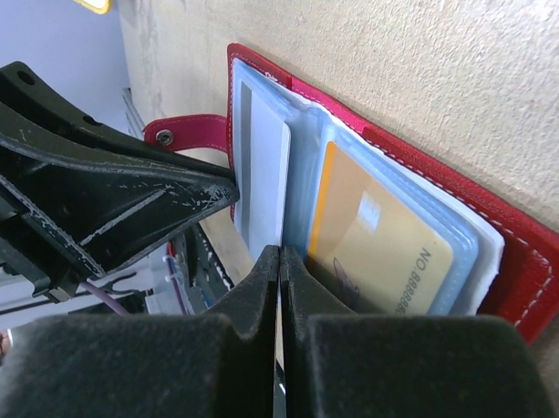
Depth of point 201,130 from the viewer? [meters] Point 201,130 sits about 0.193 meters away.
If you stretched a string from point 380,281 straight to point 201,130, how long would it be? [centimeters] ~13.4 centimeters
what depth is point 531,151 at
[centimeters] About 6.5 centimeters.
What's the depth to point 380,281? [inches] Looks like 3.8 inches.
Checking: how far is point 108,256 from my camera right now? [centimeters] The camera is 18.2 centimeters from point 108,256.
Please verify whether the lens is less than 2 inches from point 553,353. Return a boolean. false
